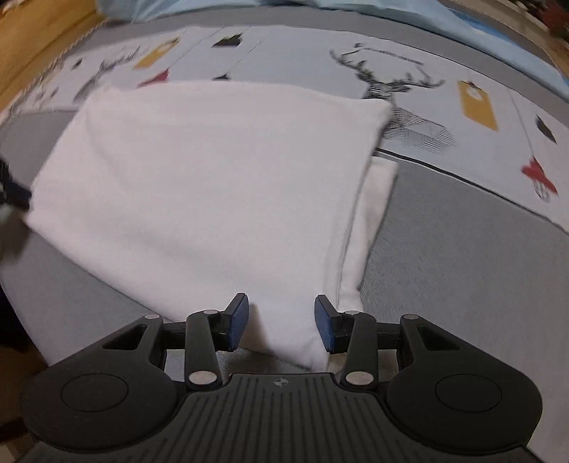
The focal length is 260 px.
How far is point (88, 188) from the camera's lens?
0.850 feet

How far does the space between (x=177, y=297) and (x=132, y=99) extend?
0.325m

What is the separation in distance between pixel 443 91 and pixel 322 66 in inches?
7.47

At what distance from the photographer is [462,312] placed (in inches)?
7.10

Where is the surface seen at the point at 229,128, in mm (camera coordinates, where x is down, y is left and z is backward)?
(-122, 58, -271)

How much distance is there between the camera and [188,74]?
36.3 cm

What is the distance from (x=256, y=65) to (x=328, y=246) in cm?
32.2

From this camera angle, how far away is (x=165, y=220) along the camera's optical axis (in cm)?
22.7

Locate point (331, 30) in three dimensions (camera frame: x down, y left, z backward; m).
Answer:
(-0.414, -0.099, -0.402)

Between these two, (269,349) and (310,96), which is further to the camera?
(310,96)

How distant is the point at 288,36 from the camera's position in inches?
15.60

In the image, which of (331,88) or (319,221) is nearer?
(319,221)

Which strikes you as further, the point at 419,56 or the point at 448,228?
the point at 419,56

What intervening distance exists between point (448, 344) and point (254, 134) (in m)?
0.254

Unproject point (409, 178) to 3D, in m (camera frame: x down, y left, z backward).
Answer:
(-0.059, -0.127, -0.240)

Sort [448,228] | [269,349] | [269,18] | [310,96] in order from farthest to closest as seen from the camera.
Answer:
[269,18] → [310,96] → [448,228] → [269,349]

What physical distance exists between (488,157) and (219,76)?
0.396m

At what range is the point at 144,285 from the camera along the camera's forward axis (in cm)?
20.7

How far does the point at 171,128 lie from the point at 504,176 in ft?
1.348

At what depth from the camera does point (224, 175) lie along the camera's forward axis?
0.243m

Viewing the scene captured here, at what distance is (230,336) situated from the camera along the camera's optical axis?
0.099 metres

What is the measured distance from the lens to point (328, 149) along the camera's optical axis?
246mm

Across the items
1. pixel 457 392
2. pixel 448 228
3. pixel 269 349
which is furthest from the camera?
pixel 448 228
